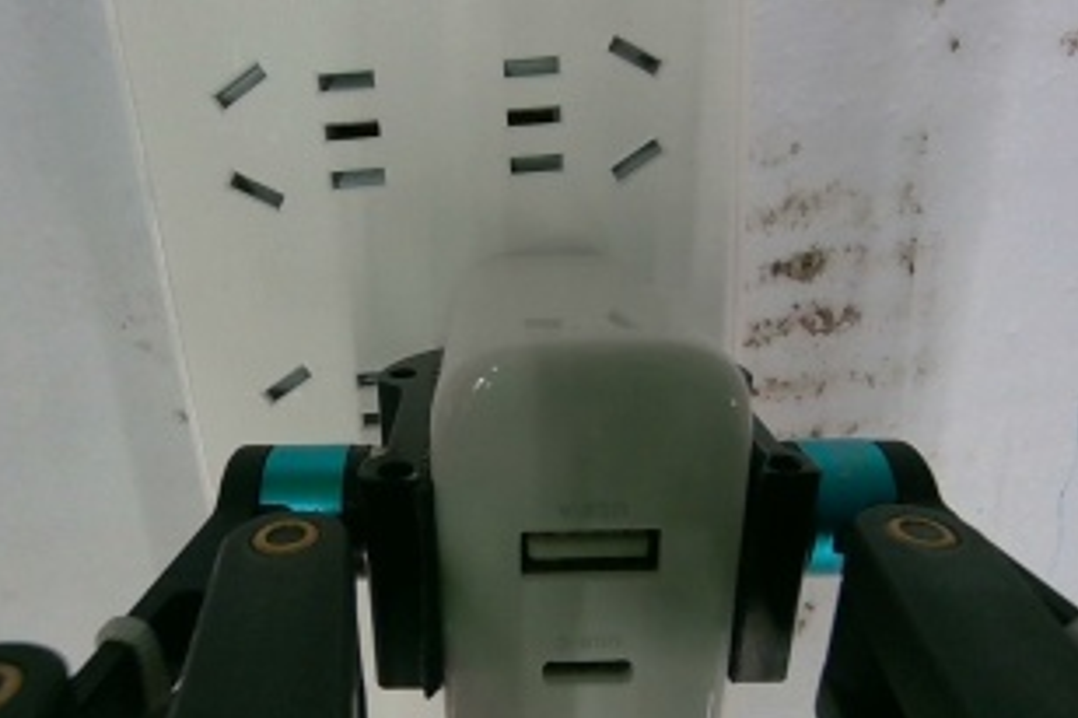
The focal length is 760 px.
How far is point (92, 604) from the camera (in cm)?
15.6
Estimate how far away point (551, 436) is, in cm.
7.3
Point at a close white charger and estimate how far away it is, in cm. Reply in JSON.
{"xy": [589, 408], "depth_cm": 7.2}
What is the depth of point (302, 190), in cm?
10.6
